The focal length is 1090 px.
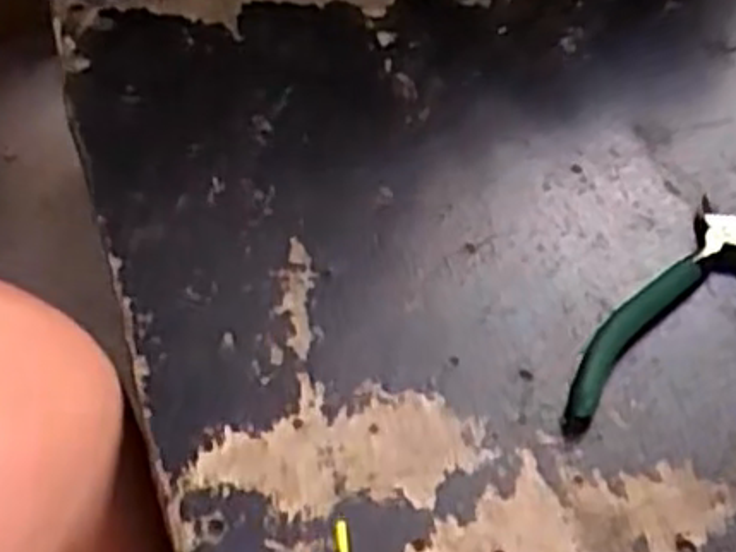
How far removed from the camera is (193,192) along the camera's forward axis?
1.628 feet

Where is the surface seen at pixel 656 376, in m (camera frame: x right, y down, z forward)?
(0.116, 0.040, 0.432)

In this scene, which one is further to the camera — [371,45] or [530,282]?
[371,45]

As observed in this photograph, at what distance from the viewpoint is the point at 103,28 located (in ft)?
1.928

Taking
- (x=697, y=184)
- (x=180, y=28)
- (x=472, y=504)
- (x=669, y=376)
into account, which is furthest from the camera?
(x=180, y=28)

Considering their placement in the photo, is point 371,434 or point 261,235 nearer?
point 371,434

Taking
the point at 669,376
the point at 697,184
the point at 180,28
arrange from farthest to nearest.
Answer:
the point at 180,28 > the point at 697,184 > the point at 669,376

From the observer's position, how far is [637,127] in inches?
21.33

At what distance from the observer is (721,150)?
53.1 cm

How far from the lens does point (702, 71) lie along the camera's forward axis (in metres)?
0.576

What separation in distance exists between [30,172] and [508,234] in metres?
1.012

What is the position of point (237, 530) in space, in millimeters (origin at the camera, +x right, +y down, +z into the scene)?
(-44, 87, 375)

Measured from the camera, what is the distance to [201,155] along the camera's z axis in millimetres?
510

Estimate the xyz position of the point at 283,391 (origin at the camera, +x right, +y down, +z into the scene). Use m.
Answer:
(-0.032, 0.044, 0.420)

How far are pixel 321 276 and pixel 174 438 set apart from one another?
10.0cm

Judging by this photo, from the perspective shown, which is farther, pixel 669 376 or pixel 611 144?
pixel 611 144

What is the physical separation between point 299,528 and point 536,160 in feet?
0.746

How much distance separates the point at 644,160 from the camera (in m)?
0.526

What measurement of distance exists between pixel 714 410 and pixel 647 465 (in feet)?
0.137

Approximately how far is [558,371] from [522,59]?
0.218 meters

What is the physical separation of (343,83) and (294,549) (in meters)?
0.271

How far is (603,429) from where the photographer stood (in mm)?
413

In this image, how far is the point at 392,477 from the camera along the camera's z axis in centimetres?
39.4
